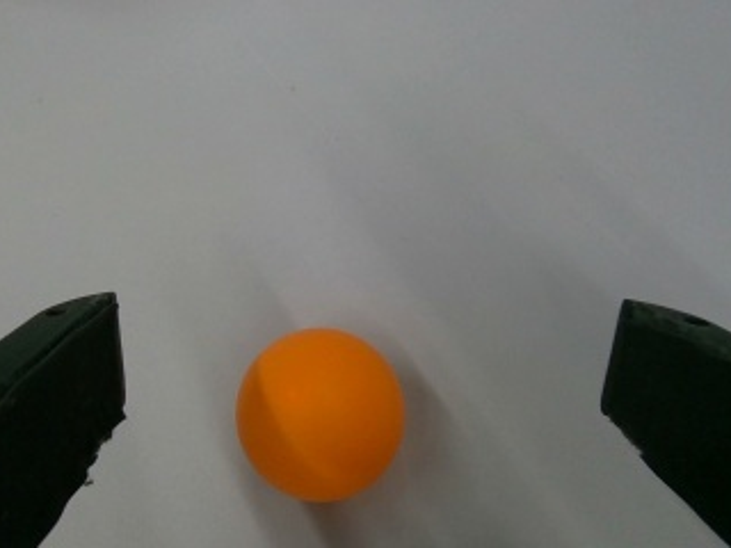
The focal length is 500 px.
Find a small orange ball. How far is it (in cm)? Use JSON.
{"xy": [320, 414], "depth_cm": 10.9}
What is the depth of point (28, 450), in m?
0.064
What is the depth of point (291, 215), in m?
0.169
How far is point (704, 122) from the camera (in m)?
0.169
